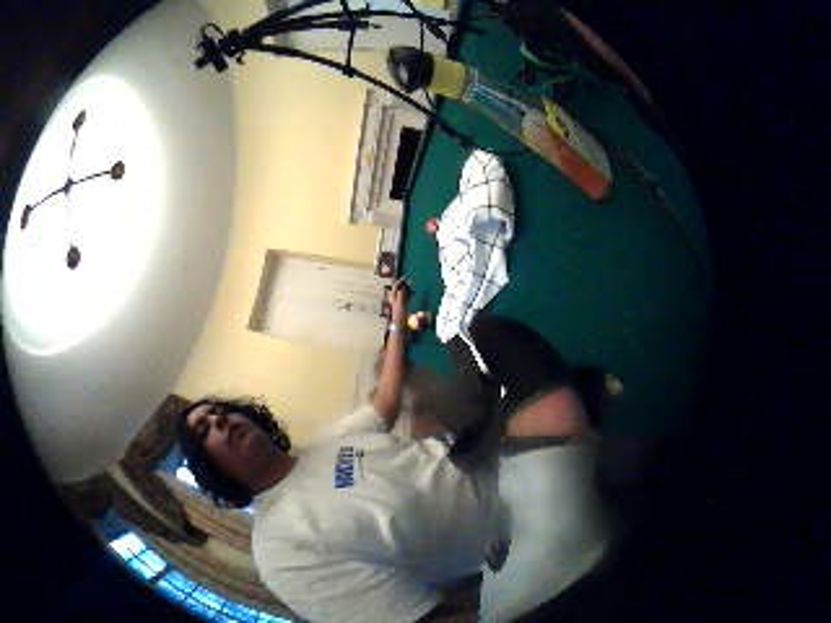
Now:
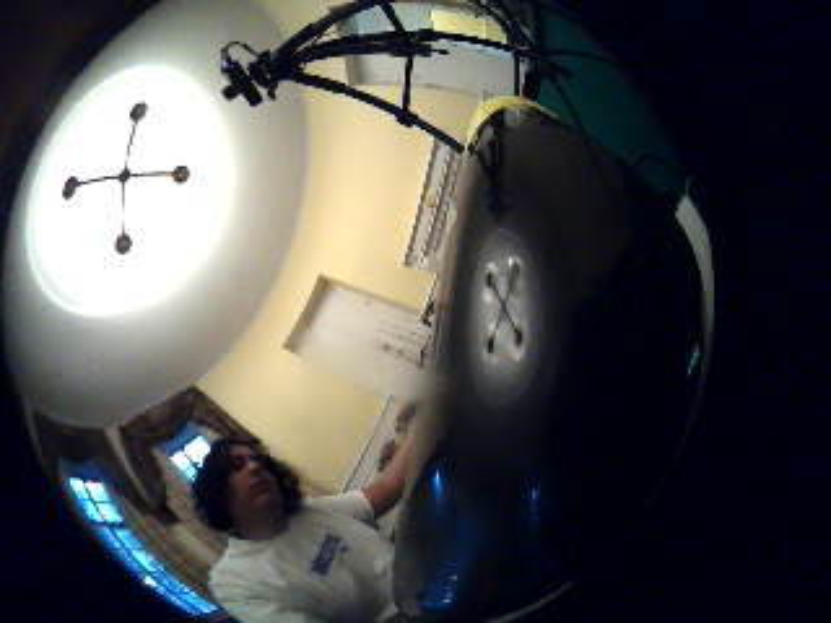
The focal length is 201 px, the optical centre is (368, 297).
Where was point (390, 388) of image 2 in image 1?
[359, 344]
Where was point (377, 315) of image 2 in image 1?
[332, 277]
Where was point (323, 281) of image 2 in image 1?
[271, 256]
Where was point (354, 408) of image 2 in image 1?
[330, 370]
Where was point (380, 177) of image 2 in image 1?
[316, 142]
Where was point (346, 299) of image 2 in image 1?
[298, 269]
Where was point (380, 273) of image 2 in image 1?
[327, 236]
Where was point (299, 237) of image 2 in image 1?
[241, 215]
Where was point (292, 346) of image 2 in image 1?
[254, 326]
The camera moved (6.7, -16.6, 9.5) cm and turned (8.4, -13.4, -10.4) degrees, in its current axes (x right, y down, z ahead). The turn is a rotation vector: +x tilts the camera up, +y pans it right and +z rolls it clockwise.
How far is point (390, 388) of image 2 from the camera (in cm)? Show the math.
In image 1: (359, 344)
Lens distortion: small
Corrected for the turn = (359, 344) rotated by (-8.4, 13.4, 10.4) degrees = (395, 379)
Shift in y = 379 − 388 = -9 px, too small to triangulate
Depth by eye ≈ 289.3 cm
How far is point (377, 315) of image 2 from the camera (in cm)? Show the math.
In image 1: (332, 277)
Lens distortion: small
Corrected for the turn = (332, 277) rotated by (-8.4, 13.4, 10.4) degrees = (381, 305)
Shift in y = 305 − 315 = -10 px
Pixels from centre = 305 − 297 = 8 px
Depth = (focal length × move down − pixels from centre × move ahead) ÷ shift = (201 × (-16.6) − 8 × 9.5) ÷ (-10) = (-3336.6 − 76) ÷ (-10) = -3412.6 ÷ (-10) = 341.3 cm
